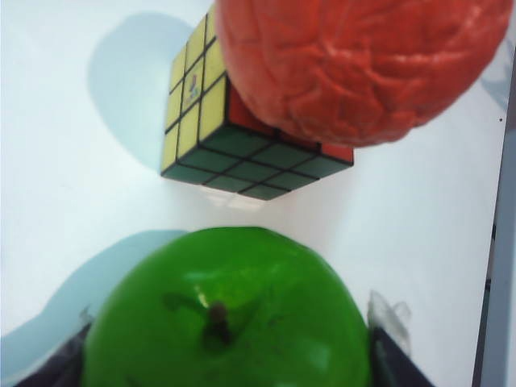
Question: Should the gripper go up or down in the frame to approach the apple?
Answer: Up

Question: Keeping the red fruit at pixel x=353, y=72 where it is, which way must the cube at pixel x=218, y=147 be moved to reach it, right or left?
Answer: Right

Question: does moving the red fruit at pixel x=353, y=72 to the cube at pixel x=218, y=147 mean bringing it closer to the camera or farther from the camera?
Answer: Farther

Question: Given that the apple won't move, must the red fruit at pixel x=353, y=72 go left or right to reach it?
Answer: Left

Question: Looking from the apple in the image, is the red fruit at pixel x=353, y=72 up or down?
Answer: Up

